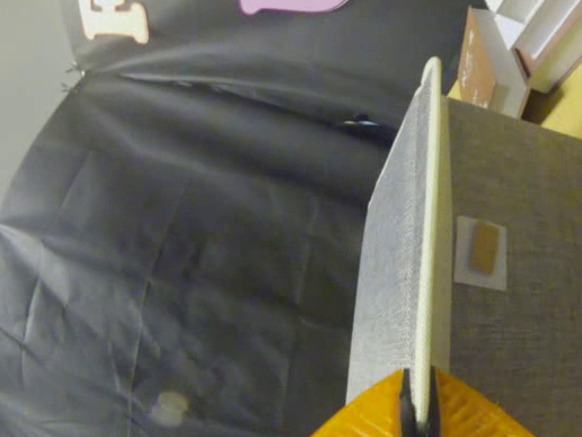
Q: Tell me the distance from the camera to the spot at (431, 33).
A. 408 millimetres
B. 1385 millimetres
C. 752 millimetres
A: C
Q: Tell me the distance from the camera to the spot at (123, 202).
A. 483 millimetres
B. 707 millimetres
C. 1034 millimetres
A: C
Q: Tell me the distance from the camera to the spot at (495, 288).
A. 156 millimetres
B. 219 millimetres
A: A
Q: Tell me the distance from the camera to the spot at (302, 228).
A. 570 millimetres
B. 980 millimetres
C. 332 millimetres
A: B
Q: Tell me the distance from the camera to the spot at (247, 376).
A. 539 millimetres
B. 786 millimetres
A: B
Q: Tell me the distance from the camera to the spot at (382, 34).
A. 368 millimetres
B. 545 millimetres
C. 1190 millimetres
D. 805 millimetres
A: D
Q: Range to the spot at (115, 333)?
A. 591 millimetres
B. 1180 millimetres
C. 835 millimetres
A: C
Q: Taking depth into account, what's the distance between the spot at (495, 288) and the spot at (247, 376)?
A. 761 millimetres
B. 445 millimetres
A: A
